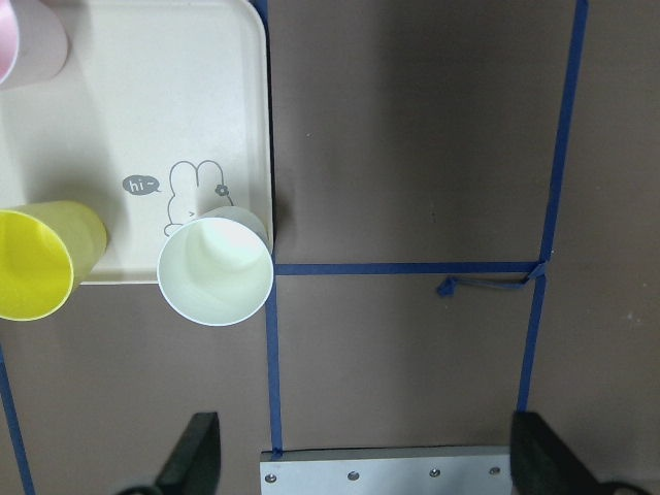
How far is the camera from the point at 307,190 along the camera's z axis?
39.0 centimetres

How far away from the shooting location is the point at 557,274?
1.396ft

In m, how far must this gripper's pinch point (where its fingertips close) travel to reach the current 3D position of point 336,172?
0.256

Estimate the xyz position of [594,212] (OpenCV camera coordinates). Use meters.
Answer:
(0.224, -0.031, 0.409)

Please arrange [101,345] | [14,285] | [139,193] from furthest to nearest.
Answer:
[101,345], [139,193], [14,285]

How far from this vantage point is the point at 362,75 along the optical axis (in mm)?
364

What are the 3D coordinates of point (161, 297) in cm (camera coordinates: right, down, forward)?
(-14.7, 4.1, 41.2)

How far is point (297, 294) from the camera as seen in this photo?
41.8 centimetres

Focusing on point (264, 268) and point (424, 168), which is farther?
point (424, 168)

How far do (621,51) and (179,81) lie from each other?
0.339 metres

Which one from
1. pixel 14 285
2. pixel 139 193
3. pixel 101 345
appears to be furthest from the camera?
pixel 101 345

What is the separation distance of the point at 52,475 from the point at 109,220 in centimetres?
27.2

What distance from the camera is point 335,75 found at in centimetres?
36.3

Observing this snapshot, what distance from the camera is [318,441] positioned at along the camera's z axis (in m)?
0.467

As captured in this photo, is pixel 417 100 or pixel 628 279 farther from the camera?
pixel 628 279

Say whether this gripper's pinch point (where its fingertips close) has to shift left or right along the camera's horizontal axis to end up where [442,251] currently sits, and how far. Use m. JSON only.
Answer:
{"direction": "right", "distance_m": 0.083}

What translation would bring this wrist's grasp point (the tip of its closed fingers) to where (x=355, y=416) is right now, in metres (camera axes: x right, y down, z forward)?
(0.009, 0.103, 0.299)

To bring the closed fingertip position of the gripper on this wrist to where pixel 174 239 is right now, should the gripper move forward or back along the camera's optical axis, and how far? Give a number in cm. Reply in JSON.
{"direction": "forward", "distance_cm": 16.2}

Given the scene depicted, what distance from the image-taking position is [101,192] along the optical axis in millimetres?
380

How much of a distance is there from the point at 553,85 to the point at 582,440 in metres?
0.352

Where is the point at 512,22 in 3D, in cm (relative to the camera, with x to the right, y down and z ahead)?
(13.5, -17.1, 35.8)

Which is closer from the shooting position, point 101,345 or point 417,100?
point 417,100

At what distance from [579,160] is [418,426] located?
28.4 cm

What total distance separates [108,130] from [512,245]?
1.121ft

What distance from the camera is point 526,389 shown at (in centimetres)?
46.1

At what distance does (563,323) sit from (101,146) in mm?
424

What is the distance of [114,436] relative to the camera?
0.452 m
